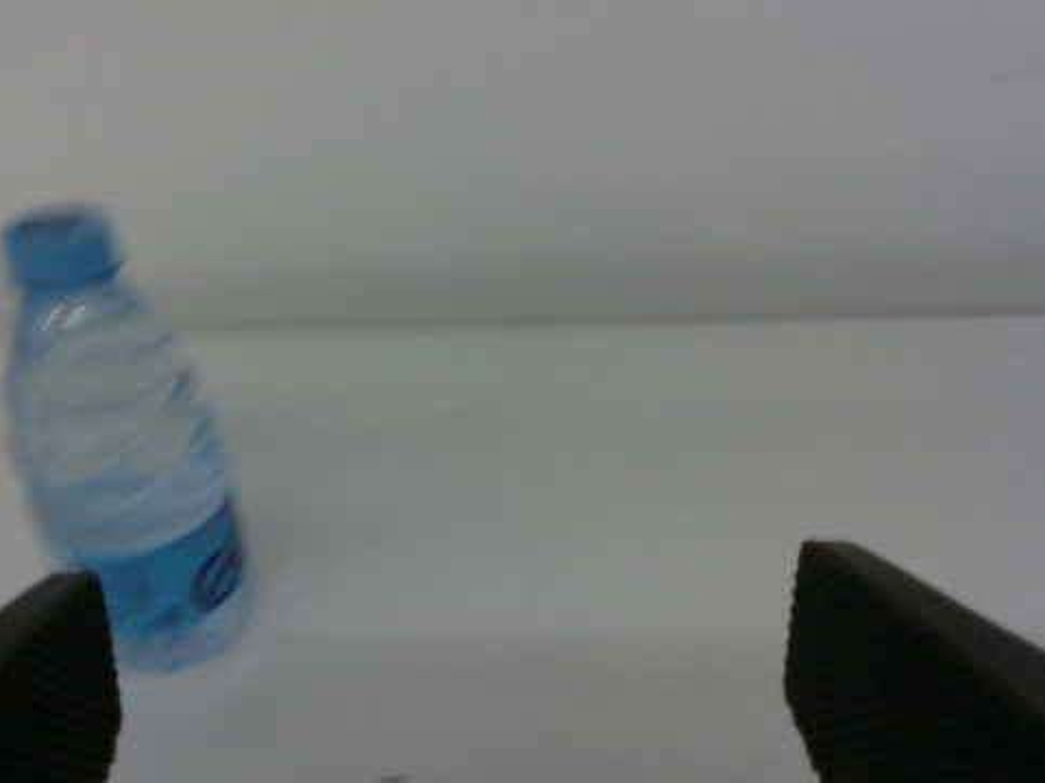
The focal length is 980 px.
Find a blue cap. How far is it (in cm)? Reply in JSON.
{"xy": [55, 240], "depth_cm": 29.9}
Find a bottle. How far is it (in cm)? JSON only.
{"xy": [166, 586], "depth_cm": 32.4}
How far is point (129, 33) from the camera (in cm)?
55.8
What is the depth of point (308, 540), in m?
0.41
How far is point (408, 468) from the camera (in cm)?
45.6
